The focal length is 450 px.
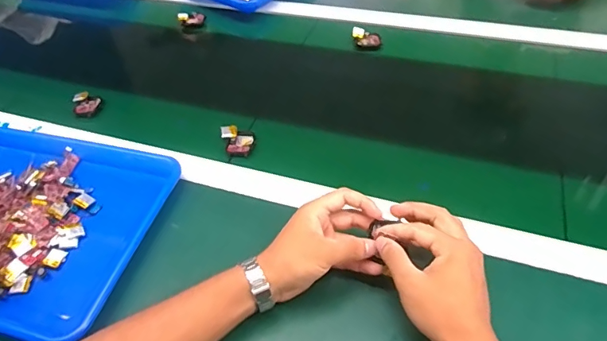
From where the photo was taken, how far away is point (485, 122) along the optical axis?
1.15 m

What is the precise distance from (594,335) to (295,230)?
11.33 inches

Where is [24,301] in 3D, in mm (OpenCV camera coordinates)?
(-296, 138, 481)

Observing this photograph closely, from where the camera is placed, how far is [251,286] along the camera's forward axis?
42.2 cm

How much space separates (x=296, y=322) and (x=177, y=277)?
0.467 feet

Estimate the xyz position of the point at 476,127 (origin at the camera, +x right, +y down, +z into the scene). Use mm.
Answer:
(438, -111, 1162)

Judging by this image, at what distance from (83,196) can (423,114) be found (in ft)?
2.81

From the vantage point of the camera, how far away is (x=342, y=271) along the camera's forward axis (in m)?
0.48

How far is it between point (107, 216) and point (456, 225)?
1.311 ft

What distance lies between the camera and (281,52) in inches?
32.20

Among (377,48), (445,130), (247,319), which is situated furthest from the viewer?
(445,130)

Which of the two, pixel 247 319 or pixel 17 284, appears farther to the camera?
pixel 17 284

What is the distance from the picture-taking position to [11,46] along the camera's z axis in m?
1.22

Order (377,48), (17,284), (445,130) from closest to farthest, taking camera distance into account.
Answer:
(17,284) → (377,48) → (445,130)

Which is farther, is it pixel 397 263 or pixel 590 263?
pixel 590 263

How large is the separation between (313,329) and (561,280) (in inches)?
9.82

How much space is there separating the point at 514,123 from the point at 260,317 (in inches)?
36.40

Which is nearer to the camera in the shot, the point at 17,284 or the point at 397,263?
the point at 397,263

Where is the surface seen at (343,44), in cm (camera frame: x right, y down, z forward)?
(7.0, -22.4, 79.5)

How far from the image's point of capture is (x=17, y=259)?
19.55 inches

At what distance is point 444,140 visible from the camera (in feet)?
3.90

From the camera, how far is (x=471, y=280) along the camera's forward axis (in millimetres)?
383

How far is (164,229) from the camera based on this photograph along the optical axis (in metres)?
0.53
